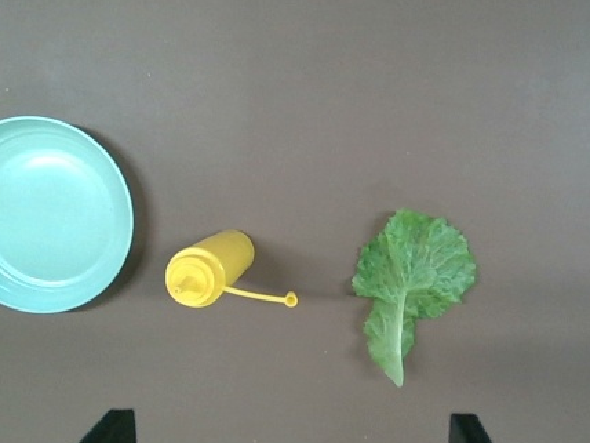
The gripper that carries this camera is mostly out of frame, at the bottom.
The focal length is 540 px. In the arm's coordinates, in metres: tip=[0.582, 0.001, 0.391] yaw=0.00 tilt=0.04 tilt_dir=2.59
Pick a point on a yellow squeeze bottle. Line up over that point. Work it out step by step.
Yellow squeeze bottle: at (208, 269)
Where the gripper would land: (331, 252)
Offset right in the picture ≈ -0.090 m
Offset up in the picture ≈ 0.008 m (measured in the arm's xy plane; from this camera angle, the point appears below the landing spot)
Picture right, in the arm's axes = (cos(yaw), sin(yaw)) = (cos(0.00), sin(0.00)) = (1.000, 0.000)
Picture up, in the arm's axes = (-sin(yaw), cos(yaw)) = (0.000, 1.000)
Move = offset right · picture right + offset up · picture up = -0.090 · (1.000, 0.000) + 0.008 · (0.000, 1.000) = (-0.090, 0.008) m
Goal = tip + move = (0.582, 0.001) + (-0.090, 0.008) = (0.492, 0.009) m
Length of the move = √((-0.090)² + 0.008²) = 0.090 m
Already lined up (within 0.02 m)? 0.090 ≥ 0.02, so no
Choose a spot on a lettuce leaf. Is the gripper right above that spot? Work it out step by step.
Lettuce leaf: at (412, 280)
Where the gripper would land: (331, 252)
Offset right in the picture ≈ 0.081 m
Offset up in the picture ≈ -0.026 m
Picture right, in the arm's axes = (cos(yaw), sin(yaw)) = (cos(0.00), sin(0.00)) = (1.000, 0.000)
Picture up, in the arm's axes = (-sin(yaw), cos(yaw)) = (0.000, 1.000)
Move = offset right · picture right + offset up · picture up = 0.081 · (1.000, 0.000) + (-0.026) · (0.000, 1.000) = (0.081, -0.026) m
Goal = tip + move = (0.582, 0.001) + (0.081, -0.026) = (0.663, -0.025) m
Length of the move = √(0.081² + (-0.026)²) = 0.085 m
Lined up (within 0.02 m)? 0.085 ≥ 0.02, so no
